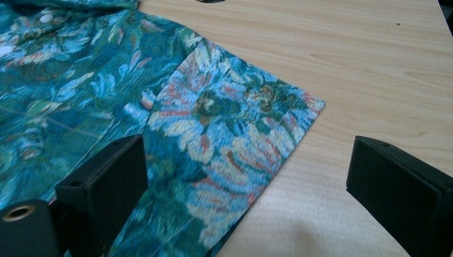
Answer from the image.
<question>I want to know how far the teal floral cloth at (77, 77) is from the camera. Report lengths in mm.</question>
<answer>Approximately 193 millimeters.</answer>
